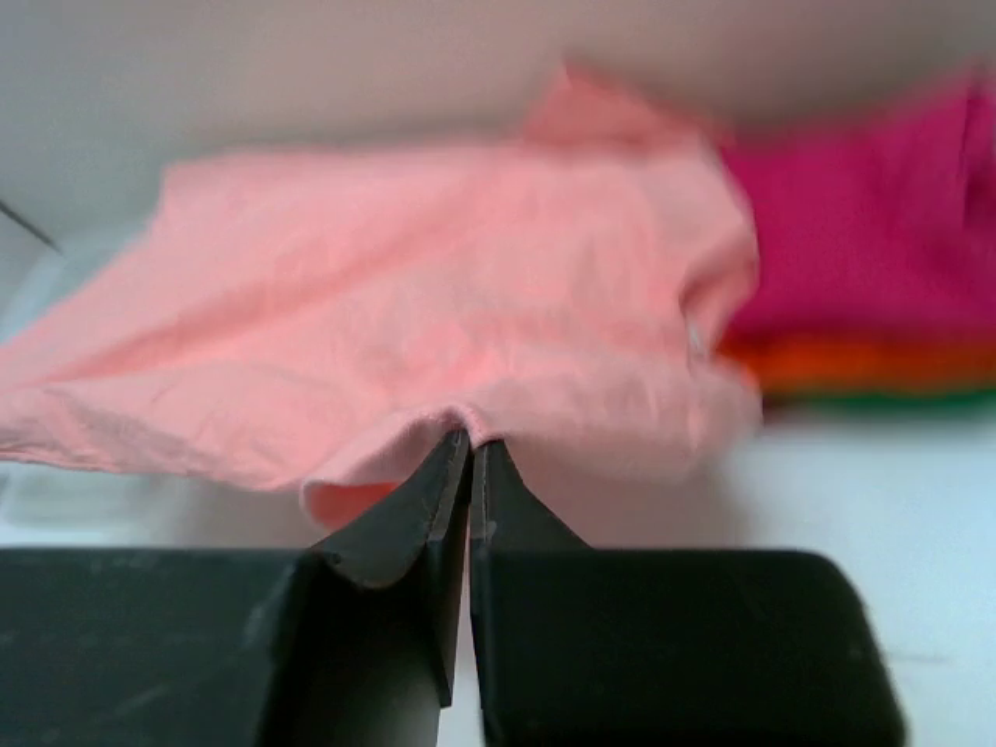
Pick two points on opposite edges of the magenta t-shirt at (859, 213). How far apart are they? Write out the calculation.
Real size: about 15.5 cm
Edge pixels: (859, 122), (859, 332)
Size in the image = 332 - 122 = 210 px
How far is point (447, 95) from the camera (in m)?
0.592
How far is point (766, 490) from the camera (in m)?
0.455
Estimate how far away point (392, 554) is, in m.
0.076
